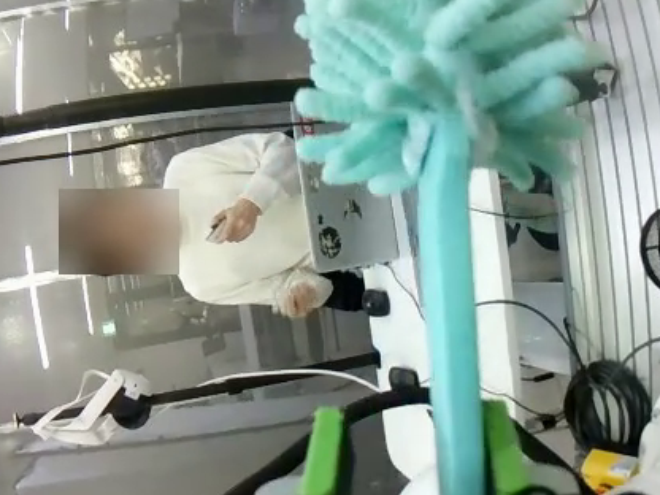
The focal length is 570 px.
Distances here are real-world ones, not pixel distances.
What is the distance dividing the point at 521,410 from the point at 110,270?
3.350 ft

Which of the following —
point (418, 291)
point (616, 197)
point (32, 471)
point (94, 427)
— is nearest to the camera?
point (616, 197)

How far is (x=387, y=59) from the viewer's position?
0.13m

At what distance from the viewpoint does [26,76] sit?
2245mm

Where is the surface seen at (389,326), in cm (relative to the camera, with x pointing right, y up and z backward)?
(12.1, -16.0, -115.0)

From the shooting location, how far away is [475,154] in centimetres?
13.0

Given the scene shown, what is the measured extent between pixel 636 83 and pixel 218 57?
88.39 inches

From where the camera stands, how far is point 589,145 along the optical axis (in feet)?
2.21

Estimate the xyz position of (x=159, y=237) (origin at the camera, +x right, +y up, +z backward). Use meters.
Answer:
(-0.421, 0.028, -1.366)

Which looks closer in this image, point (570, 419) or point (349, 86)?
point (349, 86)

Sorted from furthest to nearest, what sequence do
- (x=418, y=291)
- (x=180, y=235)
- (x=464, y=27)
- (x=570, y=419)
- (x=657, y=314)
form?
(x=180, y=235) > (x=418, y=291) > (x=570, y=419) > (x=657, y=314) > (x=464, y=27)

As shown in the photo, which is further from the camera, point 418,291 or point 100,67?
point 100,67

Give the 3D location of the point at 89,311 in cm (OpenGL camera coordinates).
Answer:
(-100.4, -25.4, -222.5)

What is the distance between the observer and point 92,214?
1333mm

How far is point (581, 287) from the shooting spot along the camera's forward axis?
2.369ft

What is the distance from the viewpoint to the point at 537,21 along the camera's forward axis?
12.3 cm

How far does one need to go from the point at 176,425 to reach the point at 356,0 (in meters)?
2.44

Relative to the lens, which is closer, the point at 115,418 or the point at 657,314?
the point at 657,314

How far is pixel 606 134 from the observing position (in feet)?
2.10

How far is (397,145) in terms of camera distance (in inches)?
5.36

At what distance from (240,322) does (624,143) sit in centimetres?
198.8

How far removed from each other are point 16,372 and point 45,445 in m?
0.34

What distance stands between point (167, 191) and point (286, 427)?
144.1 centimetres
